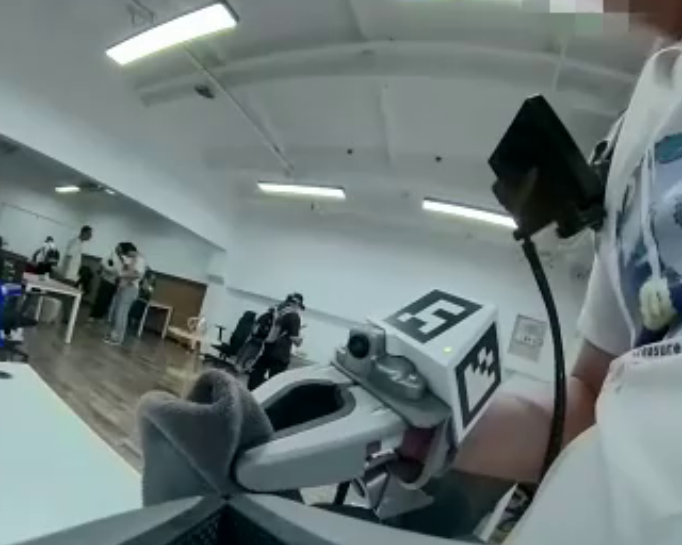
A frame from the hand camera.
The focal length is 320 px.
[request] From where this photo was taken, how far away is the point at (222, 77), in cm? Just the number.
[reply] 310.8
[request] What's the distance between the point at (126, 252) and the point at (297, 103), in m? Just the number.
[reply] 3.052
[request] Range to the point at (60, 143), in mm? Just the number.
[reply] 2553
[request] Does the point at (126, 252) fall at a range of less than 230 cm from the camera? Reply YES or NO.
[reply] NO
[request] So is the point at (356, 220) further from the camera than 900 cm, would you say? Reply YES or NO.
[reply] NO
